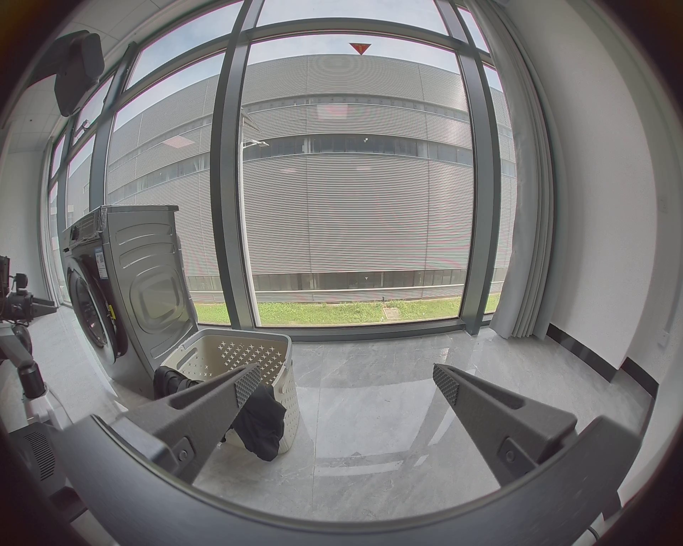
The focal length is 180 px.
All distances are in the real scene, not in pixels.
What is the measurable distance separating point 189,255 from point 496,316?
2.045 meters

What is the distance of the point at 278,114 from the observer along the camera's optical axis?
0.783m

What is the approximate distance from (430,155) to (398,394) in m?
1.245

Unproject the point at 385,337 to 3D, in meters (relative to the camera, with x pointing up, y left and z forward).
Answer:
(-0.409, -0.273, 1.101)

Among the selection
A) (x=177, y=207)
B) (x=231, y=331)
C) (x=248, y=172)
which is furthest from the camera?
(x=248, y=172)

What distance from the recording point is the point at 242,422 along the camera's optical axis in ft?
1.029

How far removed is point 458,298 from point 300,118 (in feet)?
4.873

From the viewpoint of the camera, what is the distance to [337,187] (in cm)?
92.7

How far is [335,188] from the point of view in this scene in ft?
3.044

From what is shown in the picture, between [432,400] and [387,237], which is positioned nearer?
[432,400]

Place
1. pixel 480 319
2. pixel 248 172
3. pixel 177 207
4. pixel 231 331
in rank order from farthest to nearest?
pixel 480 319 > pixel 248 172 > pixel 177 207 > pixel 231 331

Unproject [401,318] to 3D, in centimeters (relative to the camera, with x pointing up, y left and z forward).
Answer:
(-30.7, -40.0, 117.2)

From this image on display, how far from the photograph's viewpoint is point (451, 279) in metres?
1.109

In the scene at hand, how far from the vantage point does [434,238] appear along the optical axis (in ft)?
3.376

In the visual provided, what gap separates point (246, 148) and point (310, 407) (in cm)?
131.5

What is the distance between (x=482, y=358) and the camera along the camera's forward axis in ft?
2.692

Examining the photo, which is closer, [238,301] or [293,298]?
[238,301]

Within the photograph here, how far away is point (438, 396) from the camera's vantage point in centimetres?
64.8

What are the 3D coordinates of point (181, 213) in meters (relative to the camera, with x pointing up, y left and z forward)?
(0.374, 1.006, 0.905)

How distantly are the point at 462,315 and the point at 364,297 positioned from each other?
72.9 centimetres

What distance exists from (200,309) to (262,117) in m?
1.288

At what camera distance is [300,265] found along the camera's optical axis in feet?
3.416
